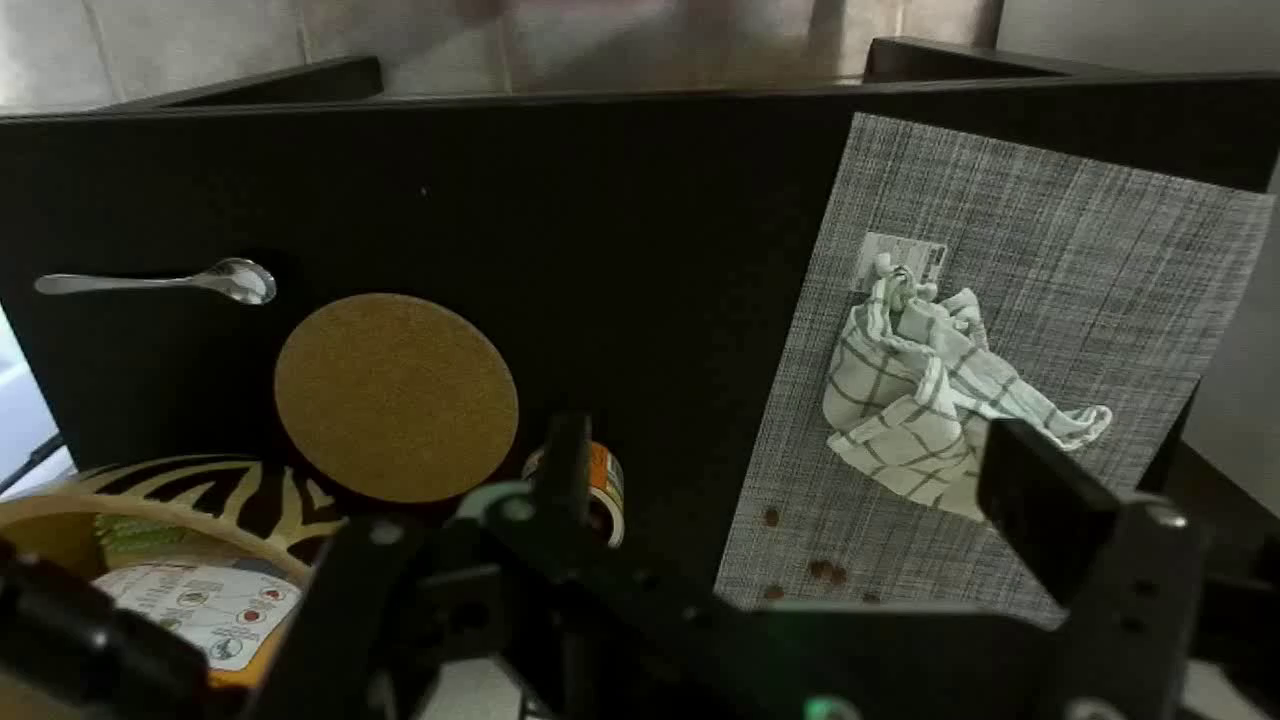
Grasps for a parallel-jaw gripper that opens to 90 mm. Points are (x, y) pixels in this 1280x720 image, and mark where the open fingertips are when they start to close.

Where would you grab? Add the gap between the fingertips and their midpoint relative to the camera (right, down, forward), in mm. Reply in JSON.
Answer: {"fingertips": [[235, 235], [246, 310]], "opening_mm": 56, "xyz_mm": [-282, -63, 513]}

